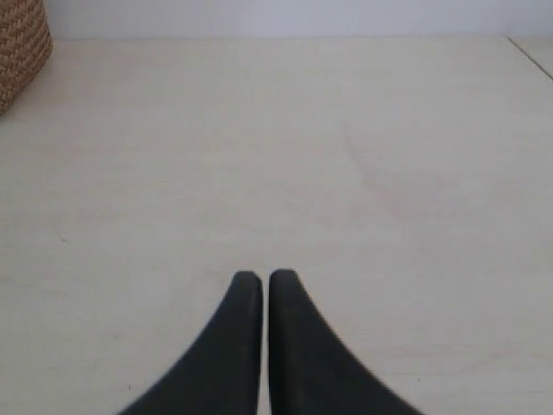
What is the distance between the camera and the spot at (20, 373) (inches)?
The distance from the camera to the spot at (20, 373) is 11.7 in.

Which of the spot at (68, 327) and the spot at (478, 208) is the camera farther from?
Of the spot at (68, 327) and the spot at (478, 208), the camera is farther from the spot at (478, 208).

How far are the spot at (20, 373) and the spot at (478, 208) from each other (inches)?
The direct distance between the spot at (20, 373) and the spot at (478, 208) works out to 12.9 in.

